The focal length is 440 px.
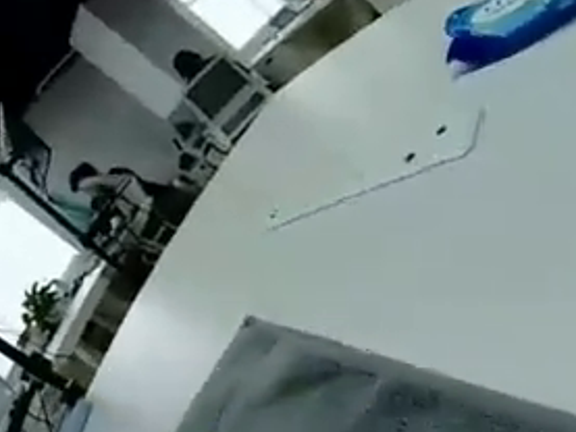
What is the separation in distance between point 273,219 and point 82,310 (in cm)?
193.6

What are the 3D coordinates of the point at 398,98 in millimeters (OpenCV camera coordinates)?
(116, -131, 459)

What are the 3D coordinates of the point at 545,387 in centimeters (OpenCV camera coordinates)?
(9.8, 6.3, 13.7)

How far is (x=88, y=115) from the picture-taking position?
455.8cm

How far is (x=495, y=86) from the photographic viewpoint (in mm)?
318

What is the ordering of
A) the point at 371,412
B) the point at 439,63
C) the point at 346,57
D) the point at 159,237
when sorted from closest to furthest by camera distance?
the point at 371,412 < the point at 439,63 < the point at 346,57 < the point at 159,237

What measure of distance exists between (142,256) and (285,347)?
2239 millimetres

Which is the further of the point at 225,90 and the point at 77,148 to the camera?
the point at 77,148

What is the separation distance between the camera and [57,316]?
2.774 meters

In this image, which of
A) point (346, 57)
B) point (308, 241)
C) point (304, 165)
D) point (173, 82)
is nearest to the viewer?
point (308, 241)

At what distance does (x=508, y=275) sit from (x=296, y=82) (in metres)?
0.970

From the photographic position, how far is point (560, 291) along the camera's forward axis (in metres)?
0.159

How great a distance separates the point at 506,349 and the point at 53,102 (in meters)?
5.292

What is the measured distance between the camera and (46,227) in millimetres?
4273

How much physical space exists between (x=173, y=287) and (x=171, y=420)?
0.320 meters

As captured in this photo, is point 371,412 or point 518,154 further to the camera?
point 518,154

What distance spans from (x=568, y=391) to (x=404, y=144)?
0.273 metres

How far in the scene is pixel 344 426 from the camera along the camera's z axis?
205mm

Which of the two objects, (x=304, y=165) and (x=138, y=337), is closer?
(x=304, y=165)

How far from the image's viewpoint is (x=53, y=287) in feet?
9.793

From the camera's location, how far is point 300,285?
1.132 ft

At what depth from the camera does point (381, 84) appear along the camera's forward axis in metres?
0.536

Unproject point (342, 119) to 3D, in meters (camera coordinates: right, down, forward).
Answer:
(0.067, -0.126, 0.557)
